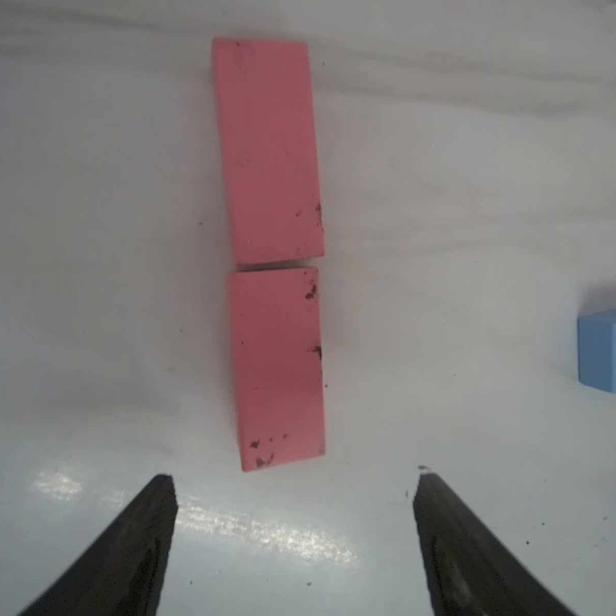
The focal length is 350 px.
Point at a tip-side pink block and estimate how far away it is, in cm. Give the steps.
Pixel: (279, 368)
Edge pixels: (272, 269), (282, 464)
Size in pixels = sqrt((282 - 272)^2 + (464 - 269)^2) = 195 px
True size ≈ 5.9 cm
Distance = focal length * true size / size in pixels = 350 * 5.9 / 195 = 10.6 cm
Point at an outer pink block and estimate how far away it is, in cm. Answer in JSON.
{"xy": [268, 149], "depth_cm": 10.1}
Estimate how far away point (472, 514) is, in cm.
7.7
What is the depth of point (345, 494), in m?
0.14
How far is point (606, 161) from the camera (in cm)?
15.5
